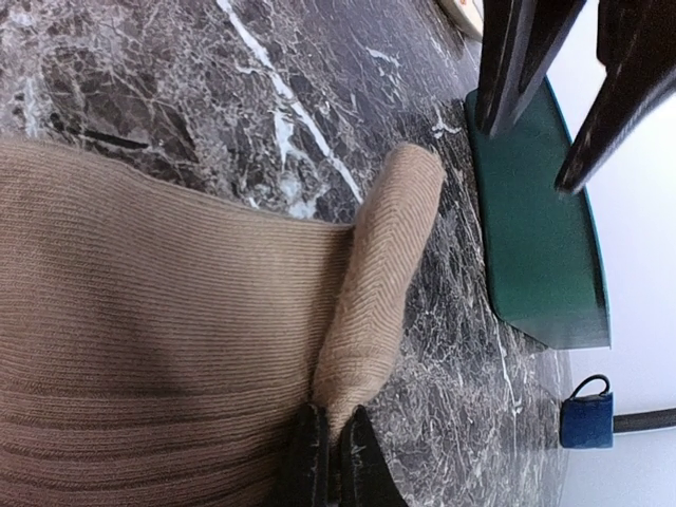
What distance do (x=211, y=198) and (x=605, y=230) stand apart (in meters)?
0.63

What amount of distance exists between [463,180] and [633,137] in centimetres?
42.0

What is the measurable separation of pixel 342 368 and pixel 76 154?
0.270 ft

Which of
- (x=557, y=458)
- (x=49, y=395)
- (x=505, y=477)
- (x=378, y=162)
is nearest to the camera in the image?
(x=49, y=395)

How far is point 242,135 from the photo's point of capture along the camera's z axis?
4.20 inches

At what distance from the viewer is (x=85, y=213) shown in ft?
0.20

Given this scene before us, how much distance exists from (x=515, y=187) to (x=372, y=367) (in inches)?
8.21

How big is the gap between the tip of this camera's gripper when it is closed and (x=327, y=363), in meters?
0.02

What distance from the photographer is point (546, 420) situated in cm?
35.3

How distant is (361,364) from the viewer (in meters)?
0.09

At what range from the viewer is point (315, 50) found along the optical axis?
0.15 metres

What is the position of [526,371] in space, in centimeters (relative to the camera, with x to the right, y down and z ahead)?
(18.9, 11.3, 29.8)

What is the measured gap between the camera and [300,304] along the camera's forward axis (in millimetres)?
101

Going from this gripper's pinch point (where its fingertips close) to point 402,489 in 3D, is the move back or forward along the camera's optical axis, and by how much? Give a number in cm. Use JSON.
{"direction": "forward", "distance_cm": 3.6}

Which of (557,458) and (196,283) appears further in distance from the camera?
(557,458)

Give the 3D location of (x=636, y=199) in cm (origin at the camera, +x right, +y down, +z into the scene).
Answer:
(49.4, -8.7, 43.0)

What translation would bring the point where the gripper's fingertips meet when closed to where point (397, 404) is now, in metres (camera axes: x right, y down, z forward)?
(0.028, 0.010, 0.044)

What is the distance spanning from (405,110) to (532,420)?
1.043 ft

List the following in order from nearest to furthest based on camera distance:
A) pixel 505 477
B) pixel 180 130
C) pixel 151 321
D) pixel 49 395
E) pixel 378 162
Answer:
1. pixel 49 395
2. pixel 151 321
3. pixel 180 130
4. pixel 378 162
5. pixel 505 477

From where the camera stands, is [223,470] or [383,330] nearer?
[223,470]

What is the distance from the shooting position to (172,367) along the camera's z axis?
0.233 feet

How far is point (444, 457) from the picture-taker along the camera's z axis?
15.8 cm

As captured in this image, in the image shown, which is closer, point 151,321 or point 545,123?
point 151,321

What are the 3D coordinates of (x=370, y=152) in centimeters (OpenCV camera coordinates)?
(1.9, -4.5, 15.9)

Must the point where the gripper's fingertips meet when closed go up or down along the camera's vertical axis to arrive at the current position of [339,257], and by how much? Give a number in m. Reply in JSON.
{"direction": "up", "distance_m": 0.051}

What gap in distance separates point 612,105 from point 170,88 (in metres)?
0.11

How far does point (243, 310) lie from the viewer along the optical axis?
88 millimetres
